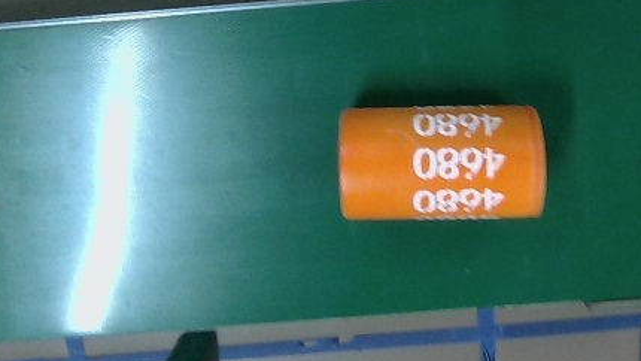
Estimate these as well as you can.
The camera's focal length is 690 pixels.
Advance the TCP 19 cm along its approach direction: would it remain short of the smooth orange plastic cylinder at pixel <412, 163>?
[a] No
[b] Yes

[a] No

